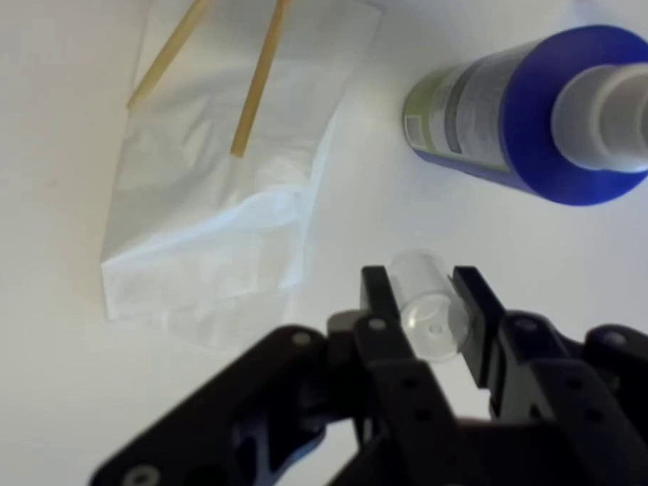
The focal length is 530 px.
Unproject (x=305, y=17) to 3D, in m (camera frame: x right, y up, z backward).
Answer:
(-0.009, 0.112, -0.261)

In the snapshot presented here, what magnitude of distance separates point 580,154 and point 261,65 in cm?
16.8

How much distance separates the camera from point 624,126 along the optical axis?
5.07 inches

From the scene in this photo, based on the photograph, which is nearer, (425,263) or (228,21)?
(425,263)

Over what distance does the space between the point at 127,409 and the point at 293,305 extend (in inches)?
4.55

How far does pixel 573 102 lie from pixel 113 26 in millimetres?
215

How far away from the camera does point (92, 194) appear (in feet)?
0.901

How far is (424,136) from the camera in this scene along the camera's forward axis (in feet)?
0.810

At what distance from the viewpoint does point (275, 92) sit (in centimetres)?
26.8

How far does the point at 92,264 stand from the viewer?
28.4 centimetres

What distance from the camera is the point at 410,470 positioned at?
0.242ft

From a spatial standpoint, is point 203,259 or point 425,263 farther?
point 203,259

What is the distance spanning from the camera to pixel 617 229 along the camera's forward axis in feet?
0.998

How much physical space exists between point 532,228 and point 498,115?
6.12 inches

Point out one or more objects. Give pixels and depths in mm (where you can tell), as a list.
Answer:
- blue bottle (534,128): 159 mm
- clear cap (434,324)
- crumpled wrapper (204,213): 277 mm

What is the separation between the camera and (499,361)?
0.126m

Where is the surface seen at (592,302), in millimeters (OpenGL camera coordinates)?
(160, -35, -314)

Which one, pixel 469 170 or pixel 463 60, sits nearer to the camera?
pixel 469 170
